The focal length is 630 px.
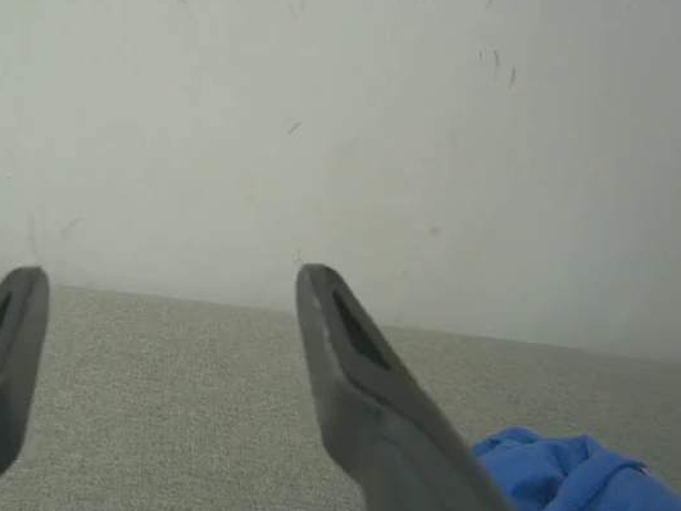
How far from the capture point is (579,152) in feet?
2.07

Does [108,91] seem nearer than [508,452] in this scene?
No

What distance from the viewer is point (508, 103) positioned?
0.60 m

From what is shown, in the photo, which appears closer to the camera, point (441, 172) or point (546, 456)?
point (546, 456)

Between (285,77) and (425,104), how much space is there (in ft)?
0.42

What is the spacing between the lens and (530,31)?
57.5cm

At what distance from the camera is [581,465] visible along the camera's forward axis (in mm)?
297

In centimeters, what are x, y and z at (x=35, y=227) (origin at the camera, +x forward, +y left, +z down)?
(58.1, 29.5, -2.4)

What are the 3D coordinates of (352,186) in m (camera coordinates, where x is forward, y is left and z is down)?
(0.613, -0.010, -0.064)

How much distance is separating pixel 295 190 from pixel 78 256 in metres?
0.22

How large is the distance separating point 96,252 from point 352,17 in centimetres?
32.6

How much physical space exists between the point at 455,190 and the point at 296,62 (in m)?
0.19

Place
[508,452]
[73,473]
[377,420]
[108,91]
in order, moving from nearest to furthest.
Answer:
[377,420], [73,473], [508,452], [108,91]

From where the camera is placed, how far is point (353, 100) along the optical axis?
576 millimetres

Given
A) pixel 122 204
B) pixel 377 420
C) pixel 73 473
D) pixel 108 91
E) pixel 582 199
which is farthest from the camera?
pixel 582 199

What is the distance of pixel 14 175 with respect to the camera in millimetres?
555

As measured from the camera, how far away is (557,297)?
69.8 cm

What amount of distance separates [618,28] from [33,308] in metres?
0.60

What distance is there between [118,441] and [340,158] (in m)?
0.35

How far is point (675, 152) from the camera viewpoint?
64.6cm

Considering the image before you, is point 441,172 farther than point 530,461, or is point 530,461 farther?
point 441,172

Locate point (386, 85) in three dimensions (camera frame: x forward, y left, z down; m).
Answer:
(0.575, -0.040, -0.150)

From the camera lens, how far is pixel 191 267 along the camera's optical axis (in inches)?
24.62
